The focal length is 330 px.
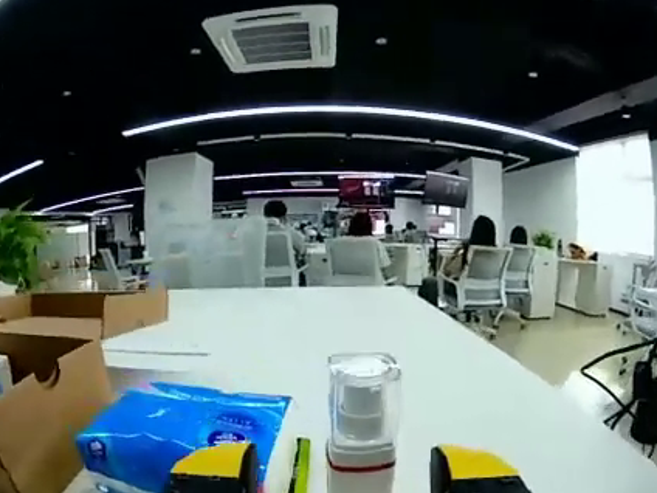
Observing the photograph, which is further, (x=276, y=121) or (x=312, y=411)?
(x=276, y=121)

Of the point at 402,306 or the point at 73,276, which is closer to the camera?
the point at 402,306

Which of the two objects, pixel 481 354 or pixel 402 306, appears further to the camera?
pixel 402 306

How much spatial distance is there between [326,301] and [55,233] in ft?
17.632

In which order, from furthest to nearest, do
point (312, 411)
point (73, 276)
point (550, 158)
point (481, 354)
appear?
point (550, 158)
point (73, 276)
point (481, 354)
point (312, 411)

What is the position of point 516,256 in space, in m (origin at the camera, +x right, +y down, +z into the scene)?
(1.748, 0.035, 2.696)

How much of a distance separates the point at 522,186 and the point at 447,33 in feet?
12.828

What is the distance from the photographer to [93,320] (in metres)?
0.359

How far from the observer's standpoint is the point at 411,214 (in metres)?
4.569

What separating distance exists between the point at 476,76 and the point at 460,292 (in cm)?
214.5

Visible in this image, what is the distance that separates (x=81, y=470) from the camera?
0.522 feet

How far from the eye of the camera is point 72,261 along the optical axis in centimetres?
398.0

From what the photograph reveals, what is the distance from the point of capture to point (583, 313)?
3.203 m

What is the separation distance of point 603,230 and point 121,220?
23.409 feet

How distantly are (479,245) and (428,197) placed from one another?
1.079 metres

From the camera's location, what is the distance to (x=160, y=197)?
485.4cm

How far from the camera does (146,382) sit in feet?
1.117

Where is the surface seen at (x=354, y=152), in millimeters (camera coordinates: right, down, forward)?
(394, -1488, 5010)

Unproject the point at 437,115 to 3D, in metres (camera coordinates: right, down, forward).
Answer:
(1.315, -1.659, 3.662)

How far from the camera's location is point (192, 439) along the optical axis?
0.478 feet

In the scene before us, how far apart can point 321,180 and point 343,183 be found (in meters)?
1.408

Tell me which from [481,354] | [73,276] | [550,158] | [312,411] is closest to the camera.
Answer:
[312,411]

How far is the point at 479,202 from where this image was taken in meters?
5.030
